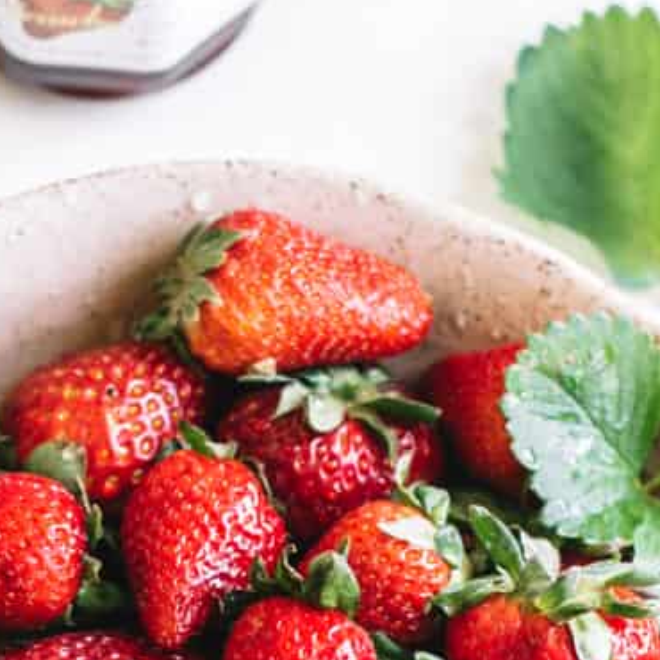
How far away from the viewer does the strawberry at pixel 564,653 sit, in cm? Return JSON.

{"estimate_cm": 69.2}

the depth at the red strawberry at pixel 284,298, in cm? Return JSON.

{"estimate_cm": 72.2}

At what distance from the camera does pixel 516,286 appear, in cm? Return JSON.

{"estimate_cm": 74.2}

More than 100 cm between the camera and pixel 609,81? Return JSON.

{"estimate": false}

